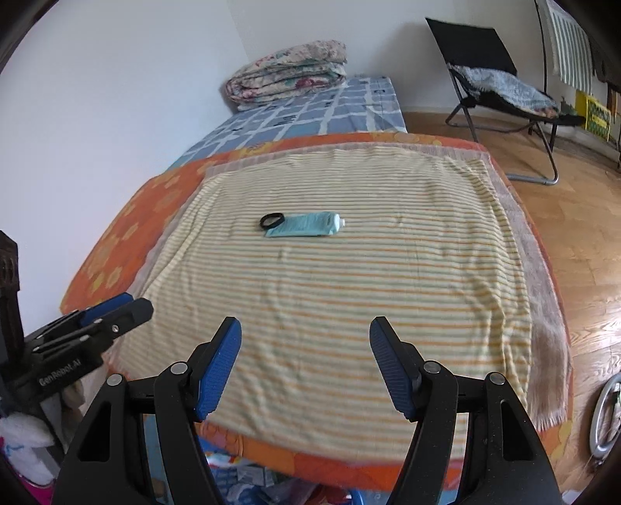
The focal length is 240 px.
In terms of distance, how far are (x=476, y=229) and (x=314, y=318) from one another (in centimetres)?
23.3

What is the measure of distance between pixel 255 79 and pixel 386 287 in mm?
1414

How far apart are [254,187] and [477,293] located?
394 mm

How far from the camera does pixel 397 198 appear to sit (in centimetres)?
31.6

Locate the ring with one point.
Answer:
(272, 222)

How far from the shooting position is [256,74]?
3.430 feet

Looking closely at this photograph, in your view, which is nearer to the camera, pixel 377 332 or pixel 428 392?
pixel 428 392

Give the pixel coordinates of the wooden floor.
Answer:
(582, 241)

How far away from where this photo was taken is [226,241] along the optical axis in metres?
0.345

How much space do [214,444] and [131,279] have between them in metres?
0.355

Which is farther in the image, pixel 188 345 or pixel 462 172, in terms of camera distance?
pixel 462 172

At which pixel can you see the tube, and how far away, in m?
(305, 225), 0.308 m

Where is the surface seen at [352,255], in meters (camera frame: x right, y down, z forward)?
(0.055, -0.003, 0.273)

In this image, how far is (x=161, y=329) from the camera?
27.1cm

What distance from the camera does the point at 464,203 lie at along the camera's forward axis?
279 millimetres

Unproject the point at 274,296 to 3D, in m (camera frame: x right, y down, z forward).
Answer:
(-0.033, 0.042, 0.263)

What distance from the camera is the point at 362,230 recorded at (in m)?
0.292

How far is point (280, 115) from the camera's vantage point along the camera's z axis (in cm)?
89.3

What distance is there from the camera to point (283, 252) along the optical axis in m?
0.300

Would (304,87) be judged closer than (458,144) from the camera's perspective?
No
